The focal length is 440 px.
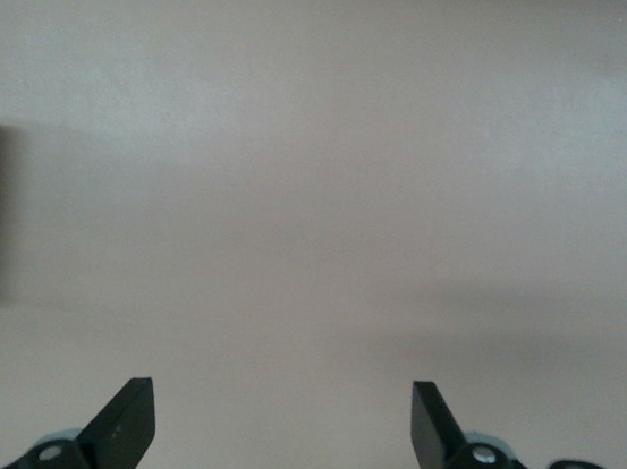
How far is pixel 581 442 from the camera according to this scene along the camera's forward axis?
0.626m

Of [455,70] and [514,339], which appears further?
[514,339]

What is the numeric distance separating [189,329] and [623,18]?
0.699 metres

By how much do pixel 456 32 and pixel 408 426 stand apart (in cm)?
54.0

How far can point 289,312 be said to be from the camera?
603mm

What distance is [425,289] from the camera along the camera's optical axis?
59.8cm

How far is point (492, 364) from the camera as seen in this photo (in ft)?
2.006

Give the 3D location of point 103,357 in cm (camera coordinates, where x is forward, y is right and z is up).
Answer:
(61.2, -29.3, -17.2)

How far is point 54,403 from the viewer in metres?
0.621

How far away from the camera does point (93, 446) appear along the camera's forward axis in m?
0.115

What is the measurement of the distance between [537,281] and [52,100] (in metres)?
0.690

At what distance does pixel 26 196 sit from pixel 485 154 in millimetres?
612

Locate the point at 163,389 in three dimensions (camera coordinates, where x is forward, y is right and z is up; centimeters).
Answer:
(61.8, -21.1, -21.8)

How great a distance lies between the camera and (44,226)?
58.8 cm

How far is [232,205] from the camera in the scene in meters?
0.584

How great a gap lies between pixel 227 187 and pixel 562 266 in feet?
1.532

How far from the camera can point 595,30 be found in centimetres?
55.2

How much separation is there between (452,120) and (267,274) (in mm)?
319

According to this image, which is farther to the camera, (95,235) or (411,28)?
(95,235)

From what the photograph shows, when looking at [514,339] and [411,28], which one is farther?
[514,339]

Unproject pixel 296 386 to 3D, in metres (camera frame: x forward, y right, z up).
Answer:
(0.617, -0.024, -0.214)
